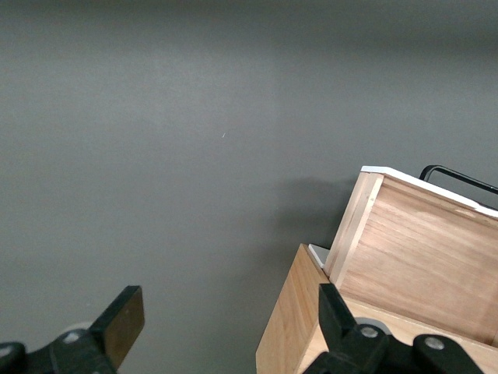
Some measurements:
Compute the distance from the fingertips to the black bar handle near x=428, y=171. Answer in millimetres. Return JSON.
Answer: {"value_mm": 390}
